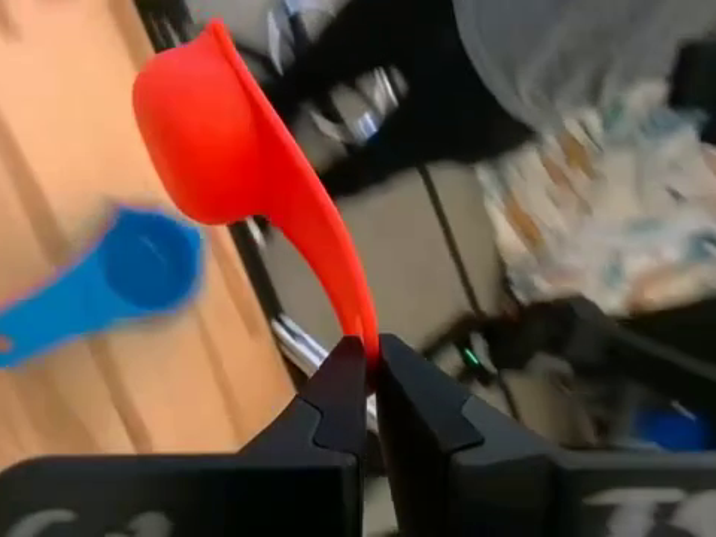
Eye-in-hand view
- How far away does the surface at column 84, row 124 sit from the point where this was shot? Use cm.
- 34.8 centimeters
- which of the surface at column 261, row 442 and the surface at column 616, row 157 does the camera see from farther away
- the surface at column 616, row 157
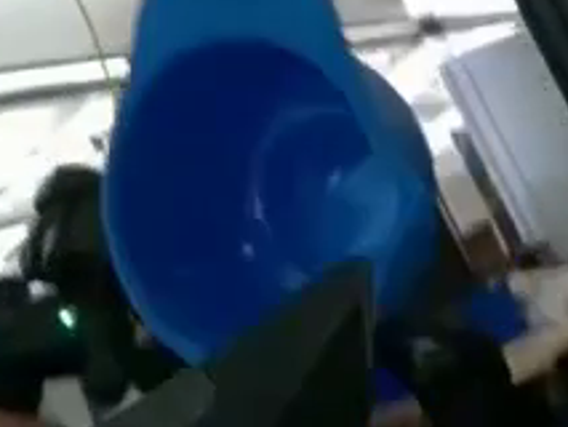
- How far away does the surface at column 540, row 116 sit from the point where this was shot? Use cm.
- 386.4 centimeters
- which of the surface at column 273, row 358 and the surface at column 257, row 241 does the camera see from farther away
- the surface at column 257, row 241
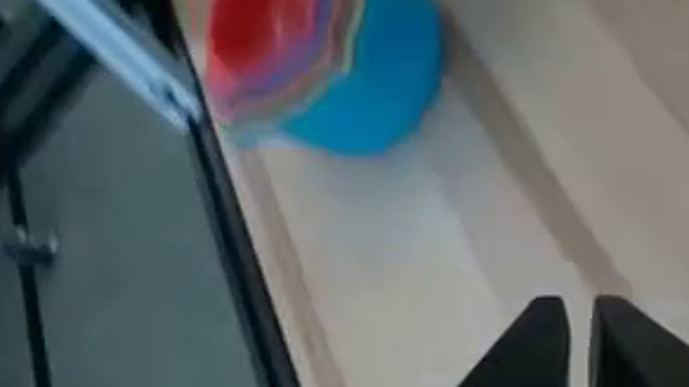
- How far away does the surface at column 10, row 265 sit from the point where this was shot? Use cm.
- 243.6 centimeters
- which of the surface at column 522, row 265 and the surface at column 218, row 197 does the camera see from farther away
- the surface at column 218, row 197
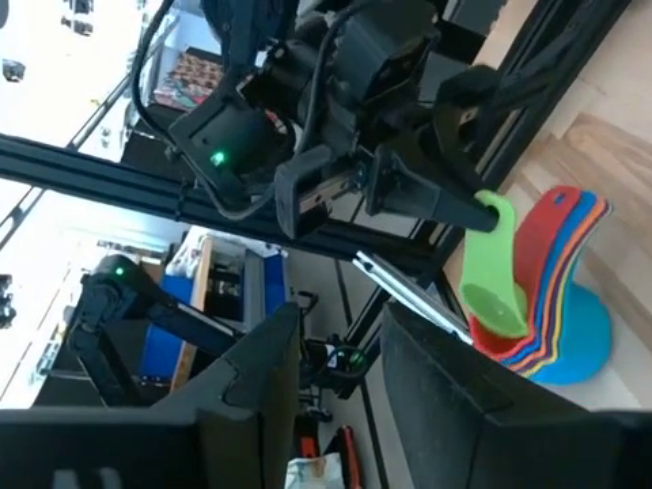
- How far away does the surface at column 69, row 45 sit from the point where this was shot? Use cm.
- 393.8 centimeters
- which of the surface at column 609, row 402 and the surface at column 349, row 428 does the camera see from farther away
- the surface at column 349, row 428
